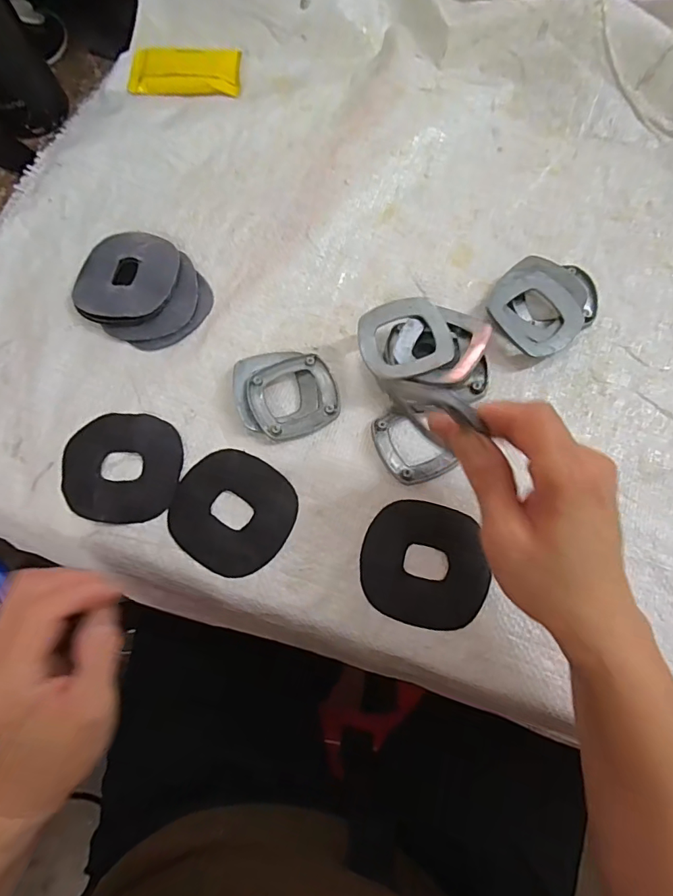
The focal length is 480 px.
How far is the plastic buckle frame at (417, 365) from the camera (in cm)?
32.9
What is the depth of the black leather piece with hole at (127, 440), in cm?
33.1
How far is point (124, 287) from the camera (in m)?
0.370
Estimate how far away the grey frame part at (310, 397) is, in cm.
34.2
